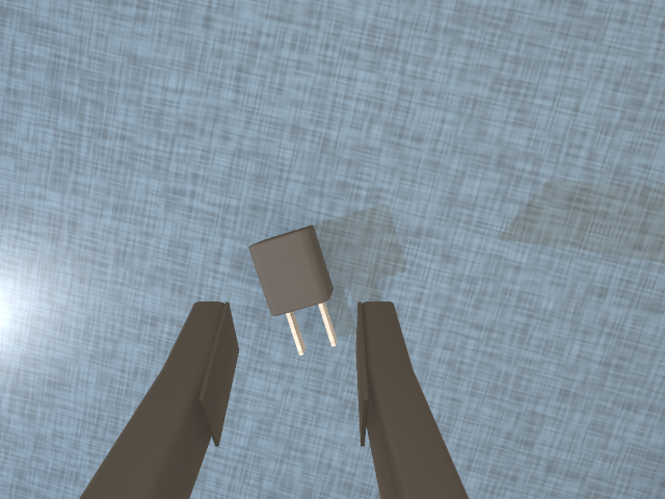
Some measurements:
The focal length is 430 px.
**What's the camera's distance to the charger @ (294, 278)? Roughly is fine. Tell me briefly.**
The charger @ (294, 278) has a depth from the camera of 15 cm.

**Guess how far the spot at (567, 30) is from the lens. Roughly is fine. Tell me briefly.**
The distance between the lens and the spot at (567, 30) is 15 cm.

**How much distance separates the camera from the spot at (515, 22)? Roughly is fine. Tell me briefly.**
The distance from the camera to the spot at (515, 22) is 15 cm.

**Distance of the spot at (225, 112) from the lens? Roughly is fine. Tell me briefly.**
The depth of the spot at (225, 112) is 17 cm.

